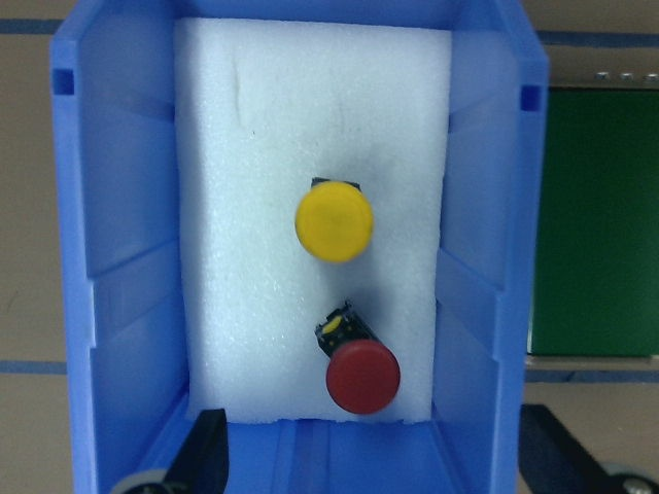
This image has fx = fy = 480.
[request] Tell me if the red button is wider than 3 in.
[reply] no
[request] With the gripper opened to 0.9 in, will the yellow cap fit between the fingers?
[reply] no
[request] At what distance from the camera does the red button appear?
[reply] 9.4 in
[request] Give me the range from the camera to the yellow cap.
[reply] 9.0 in
